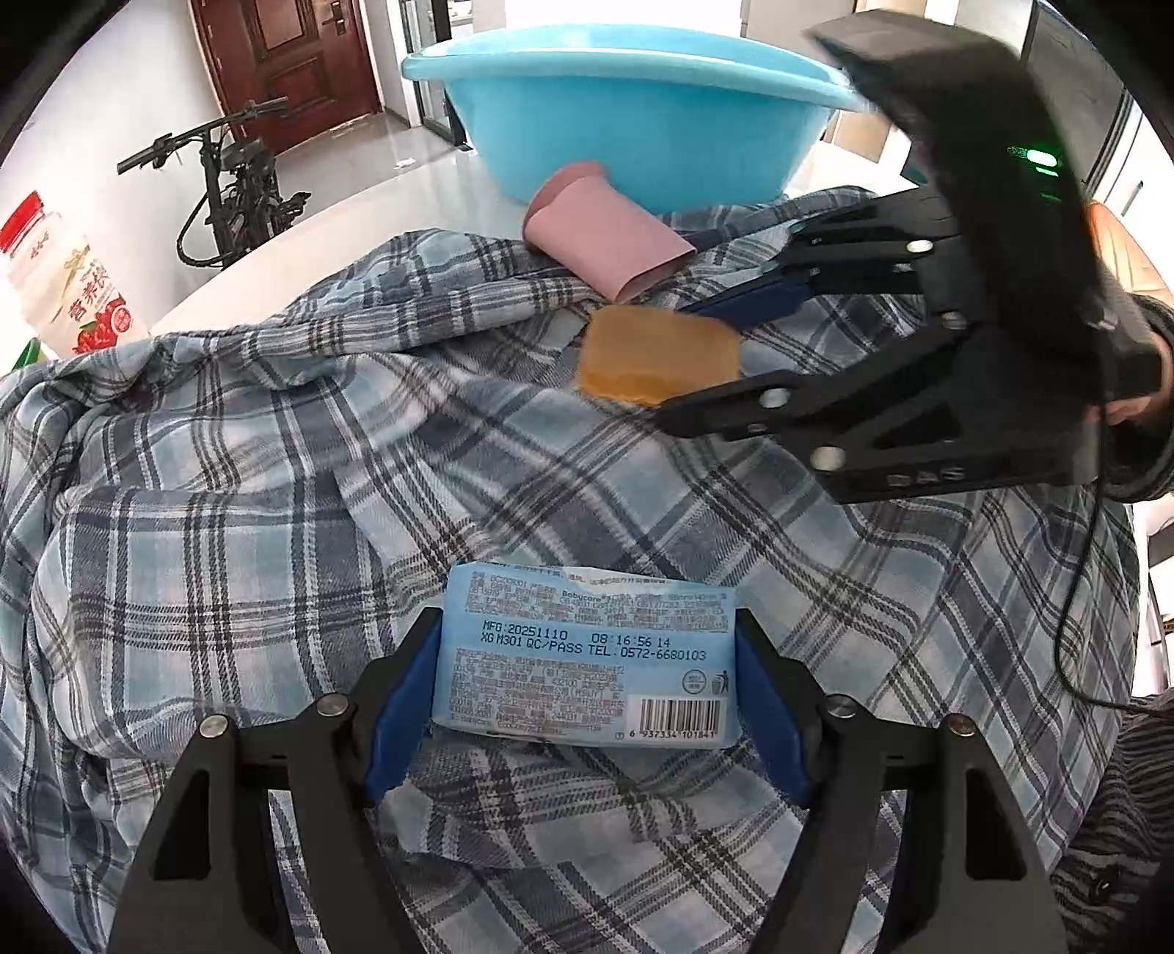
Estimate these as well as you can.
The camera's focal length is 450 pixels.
Question: So how far away from us is the plaid shirt at (243, 500) in this picture?
Answer: 139 millimetres

Question: Do you see a blue wipes packet anywhere? True or false?
Answer: True

Question: Check the length of the soap bar at (657, 357).
Answer: 60 millimetres

Question: Locate a white desk and estimate the distance from the camera (millimetres).
Answer: (353, 221), 264 millimetres

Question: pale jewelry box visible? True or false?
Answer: False

